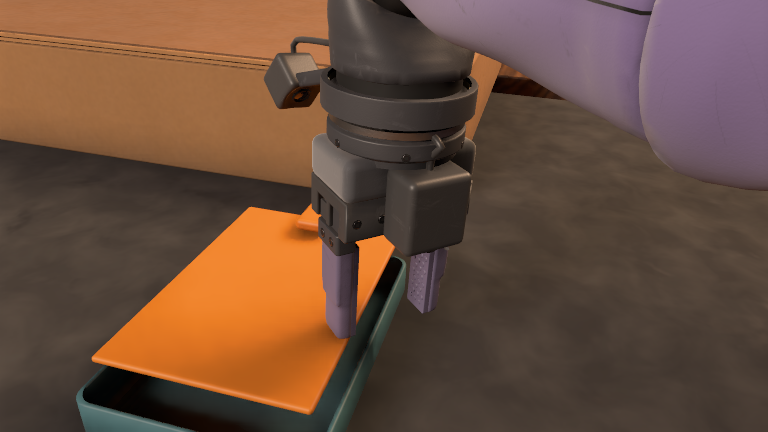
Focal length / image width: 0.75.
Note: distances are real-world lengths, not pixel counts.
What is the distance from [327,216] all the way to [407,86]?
0.244ft

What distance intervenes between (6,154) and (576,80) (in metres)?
0.645

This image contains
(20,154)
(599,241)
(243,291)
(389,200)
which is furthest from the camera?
(20,154)

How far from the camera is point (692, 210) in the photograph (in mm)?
549

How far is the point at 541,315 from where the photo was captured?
399mm

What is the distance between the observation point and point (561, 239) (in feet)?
1.615

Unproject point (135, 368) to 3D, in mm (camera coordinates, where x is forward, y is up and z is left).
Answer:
(279, -73, 119)

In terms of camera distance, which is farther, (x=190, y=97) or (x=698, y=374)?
(x=190, y=97)

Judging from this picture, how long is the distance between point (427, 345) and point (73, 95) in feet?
1.477

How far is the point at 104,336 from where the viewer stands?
0.364 metres

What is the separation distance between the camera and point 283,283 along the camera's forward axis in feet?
1.129

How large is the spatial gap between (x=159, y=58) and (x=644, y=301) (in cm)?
46.4

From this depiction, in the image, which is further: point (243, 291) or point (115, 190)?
point (115, 190)

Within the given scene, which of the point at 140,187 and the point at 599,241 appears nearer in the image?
the point at 599,241

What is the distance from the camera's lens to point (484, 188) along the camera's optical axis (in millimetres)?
575

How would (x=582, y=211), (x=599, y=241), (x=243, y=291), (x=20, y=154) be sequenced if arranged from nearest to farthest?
(x=243, y=291), (x=599, y=241), (x=582, y=211), (x=20, y=154)

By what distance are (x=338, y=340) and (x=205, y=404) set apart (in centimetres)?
8.3

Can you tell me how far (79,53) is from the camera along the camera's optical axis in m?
0.559

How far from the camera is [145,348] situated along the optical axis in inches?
11.45

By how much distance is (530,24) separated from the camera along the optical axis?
133mm

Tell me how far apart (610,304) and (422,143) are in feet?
0.798

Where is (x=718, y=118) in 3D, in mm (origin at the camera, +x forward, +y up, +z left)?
(98, 16, -57)

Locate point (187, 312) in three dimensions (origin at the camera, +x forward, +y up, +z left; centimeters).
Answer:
(31.7, -5.3, 10.7)
